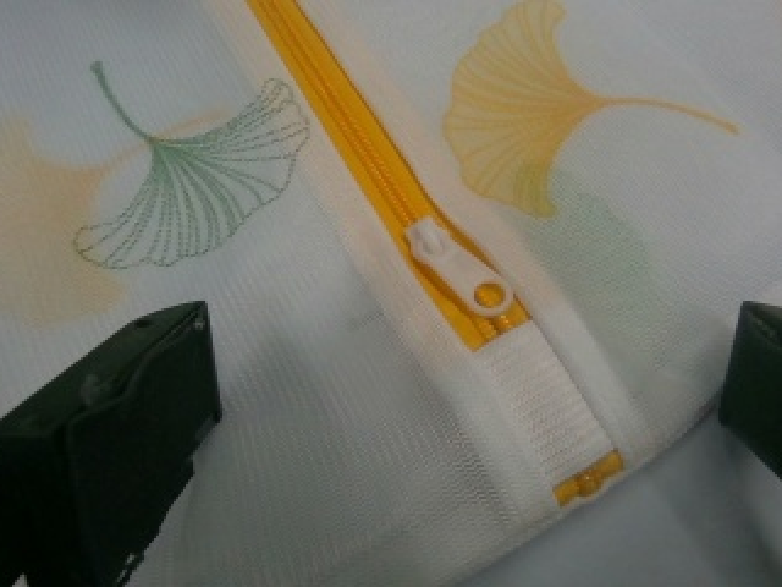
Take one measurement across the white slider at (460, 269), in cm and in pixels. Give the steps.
Actual size ≈ 2.7 cm
Edges: (413, 225), (505, 312)
Apparent size = sqrt((505 - 413)^2 + (312 - 225)^2) = 127 px
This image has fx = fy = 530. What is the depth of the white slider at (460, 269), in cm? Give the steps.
Distance = focal length * actual size / apparent size = 530 * 2.7 / 127 = 11.3 cm
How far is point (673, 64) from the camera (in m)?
0.132
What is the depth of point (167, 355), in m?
0.068
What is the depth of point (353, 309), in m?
0.110
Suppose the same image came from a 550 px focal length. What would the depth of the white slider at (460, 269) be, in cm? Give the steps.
Distance = focal length * actual size / apparent size = 550 * 2.7 / 127 = 11.7 cm
